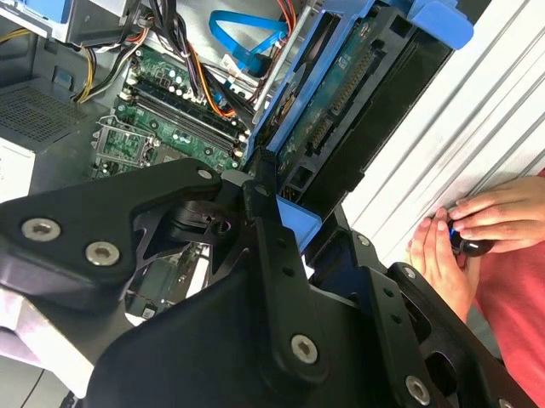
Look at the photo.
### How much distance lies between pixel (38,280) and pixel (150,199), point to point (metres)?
0.033

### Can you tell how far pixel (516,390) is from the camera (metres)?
0.087

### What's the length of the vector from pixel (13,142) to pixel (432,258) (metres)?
0.523

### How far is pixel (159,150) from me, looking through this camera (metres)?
0.446

